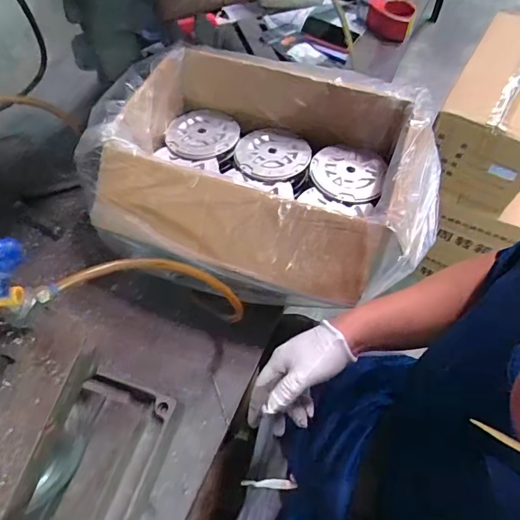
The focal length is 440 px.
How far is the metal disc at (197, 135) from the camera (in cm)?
83.8
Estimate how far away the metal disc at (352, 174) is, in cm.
77.0
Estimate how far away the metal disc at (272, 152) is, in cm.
82.0
